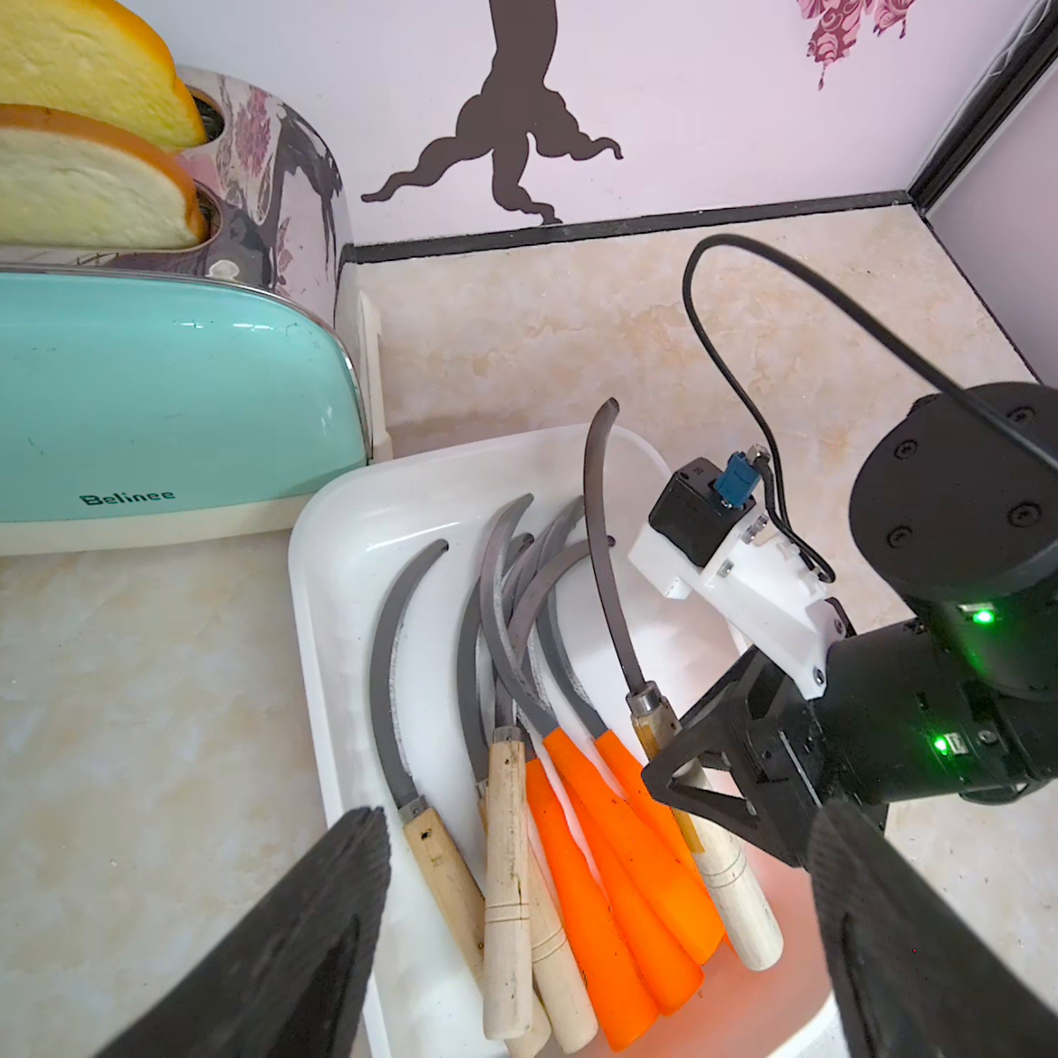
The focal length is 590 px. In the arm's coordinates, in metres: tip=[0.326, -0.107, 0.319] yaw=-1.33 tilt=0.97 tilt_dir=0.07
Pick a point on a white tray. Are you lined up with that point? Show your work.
White tray: at (396, 504)
Where the gripper would land if lowered vertically: (476, 839)
Offset right in the image ≈ -0.069 m
Offset up in the image ≈ 0.182 m
Image right, in the arm's axes = (cos(yaw), sin(yaw)) = (cos(-1.33), sin(-1.33)) = (0.238, -0.971)
Image up, in the arm's axes = (-sin(yaw), cos(yaw)) = (0.971, 0.238)
Move = offset right × image right + offset up × image up = -0.069 × (0.238, -0.971) + 0.182 × (0.971, 0.238) = (0.160, 0.110) m
Target = tip + move = (0.326, -0.107) + (0.160, 0.110) = (0.486, 0.003) m
Length of the move = √(0.160² + 0.110²) = 0.194 m
Lined up (within 0.02 m)? 0.194 ≥ 0.02, so no
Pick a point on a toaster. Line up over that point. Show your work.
Toaster: at (32, 398)
Where the gripper would land if lowered vertically: (476, 839)
Offset right in the image ≈ -0.210 m
Offset up in the image ≈ 0.159 m
Image right, in the arm's axes = (cos(yaw), sin(yaw)) = (cos(-1.33), sin(-1.33)) = (0.238, -0.971)
Image up, in the arm's axes = (-sin(yaw), cos(yaw)) = (0.971, 0.238)
Move = offset right × image right + offset up × image up = -0.210 × (0.238, -0.971) + 0.159 × (0.971, 0.238) = (0.104, 0.242) m
Target = tip + move = (0.326, -0.107) + (0.104, 0.242) = (0.430, 0.135) m
Length of the move = √(0.104² + 0.242²) = 0.263 m
Lined up to begin with (within 0.02 m)? 0.263 ≥ 0.02, so no
